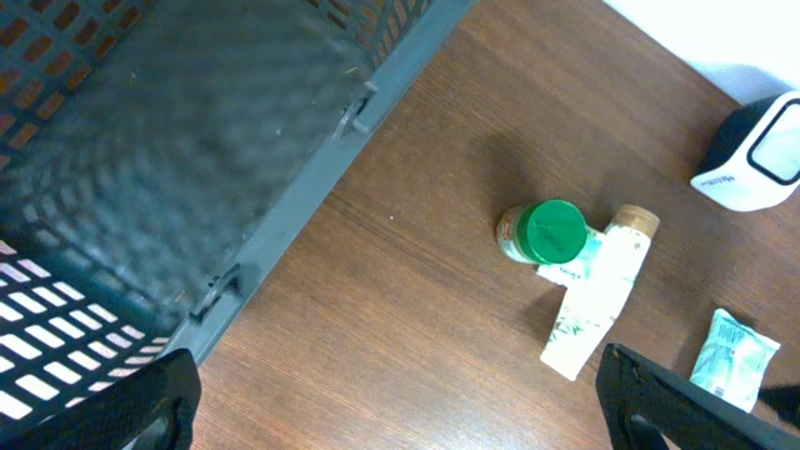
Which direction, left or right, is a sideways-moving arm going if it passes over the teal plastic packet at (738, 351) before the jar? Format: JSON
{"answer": "left"}
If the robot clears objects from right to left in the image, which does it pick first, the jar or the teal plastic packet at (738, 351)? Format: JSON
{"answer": "the teal plastic packet"}
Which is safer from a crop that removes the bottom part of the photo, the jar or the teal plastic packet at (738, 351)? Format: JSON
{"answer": "the jar"}
